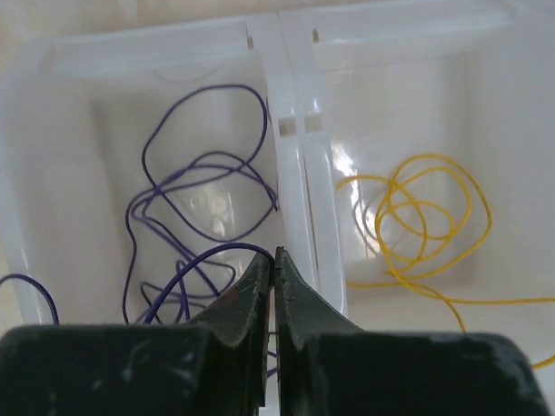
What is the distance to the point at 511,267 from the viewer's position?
189 millimetres

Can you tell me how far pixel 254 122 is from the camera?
204 mm

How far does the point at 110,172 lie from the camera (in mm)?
206

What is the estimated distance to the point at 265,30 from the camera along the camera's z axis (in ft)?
0.511

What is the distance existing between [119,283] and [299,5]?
7.50 inches

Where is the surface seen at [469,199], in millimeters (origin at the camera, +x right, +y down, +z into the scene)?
(117, -5, 214)

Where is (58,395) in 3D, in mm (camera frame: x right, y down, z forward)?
(-18, 16, 30)

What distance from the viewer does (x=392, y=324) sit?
0.752ft

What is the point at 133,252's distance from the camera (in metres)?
0.215

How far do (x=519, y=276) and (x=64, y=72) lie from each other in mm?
241

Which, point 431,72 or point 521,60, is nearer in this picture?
point 521,60

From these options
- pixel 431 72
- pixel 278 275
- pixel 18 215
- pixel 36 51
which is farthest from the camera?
pixel 431 72

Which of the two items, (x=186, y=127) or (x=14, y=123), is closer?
(x=14, y=123)

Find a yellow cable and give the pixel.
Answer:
[428,214]

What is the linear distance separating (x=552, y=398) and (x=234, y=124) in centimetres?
20.9

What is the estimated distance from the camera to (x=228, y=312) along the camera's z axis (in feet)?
0.272

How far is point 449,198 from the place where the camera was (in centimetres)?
21.6

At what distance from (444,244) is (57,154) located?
214 millimetres
